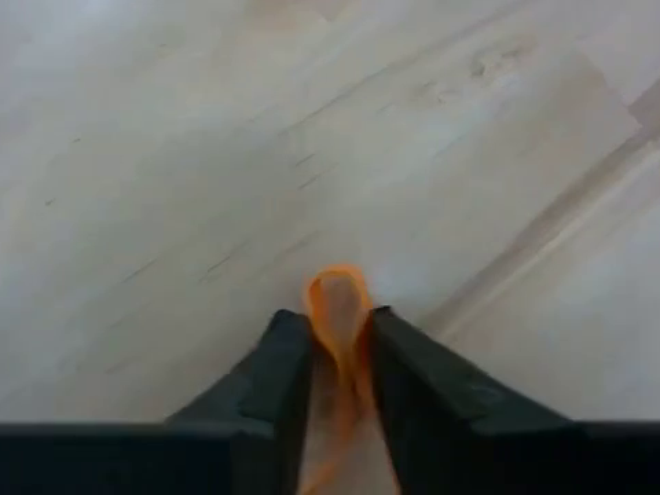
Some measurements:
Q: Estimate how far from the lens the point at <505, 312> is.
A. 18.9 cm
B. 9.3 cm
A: B
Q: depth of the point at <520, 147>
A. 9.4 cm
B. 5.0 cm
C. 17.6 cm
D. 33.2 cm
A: A
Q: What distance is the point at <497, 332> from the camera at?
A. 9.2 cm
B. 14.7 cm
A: A
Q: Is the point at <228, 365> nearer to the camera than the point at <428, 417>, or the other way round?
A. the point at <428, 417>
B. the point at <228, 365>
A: A
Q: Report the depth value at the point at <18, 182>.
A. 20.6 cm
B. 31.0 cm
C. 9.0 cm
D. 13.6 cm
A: C
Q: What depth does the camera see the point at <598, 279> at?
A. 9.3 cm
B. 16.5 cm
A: A
